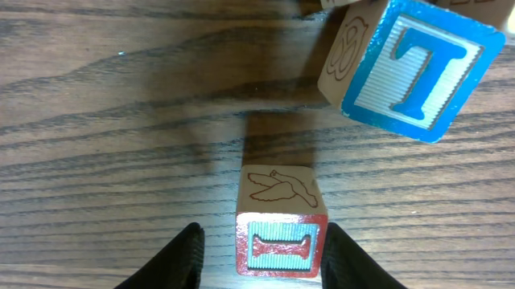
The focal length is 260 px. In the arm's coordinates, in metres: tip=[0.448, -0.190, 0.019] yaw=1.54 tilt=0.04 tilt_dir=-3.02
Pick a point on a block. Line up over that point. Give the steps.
Block: pixel (282, 211)
Spot straight below the gripper: (255, 237)
Error right in the image ≈ 0.009 m
Error up in the image ≈ 0.015 m
Image right, in the arm's axes = (cos(yaw), sin(yaw)) = (cos(1.54), sin(1.54)) = (0.031, 1.000)
Image up, in the arm's axes = (-sin(yaw), cos(yaw)) = (-1.000, 0.031)
Move = error right * image right + error up * image up = 0.009 * (0.031, 1.000) + 0.015 * (-1.000, 0.031) = (-0.015, 0.009) m
Target = tip + move = (0.448, -0.190) + (-0.015, 0.009) = (0.433, -0.181) m
Distance to move = sqrt((-0.015)^2 + 0.009^2) = 0.017 m
Lined up already (within 0.02 m)? 0.017 < 0.02, so yes
